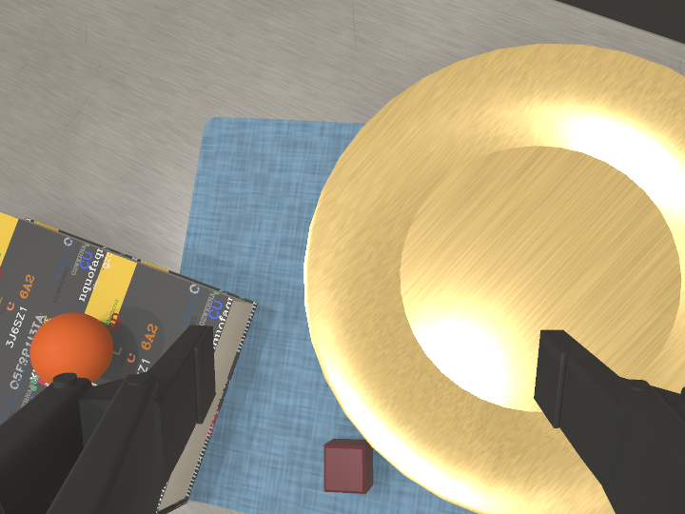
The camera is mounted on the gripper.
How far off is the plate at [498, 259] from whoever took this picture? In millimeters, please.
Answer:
Roughly 310 mm.
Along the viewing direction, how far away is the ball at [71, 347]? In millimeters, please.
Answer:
Roughly 288 mm.
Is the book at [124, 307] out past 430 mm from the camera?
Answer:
No.
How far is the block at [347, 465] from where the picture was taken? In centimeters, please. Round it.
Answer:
Roughly 30 cm.
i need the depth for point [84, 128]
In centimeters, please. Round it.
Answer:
Roughly 39 cm.
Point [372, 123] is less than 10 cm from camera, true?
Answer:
No.
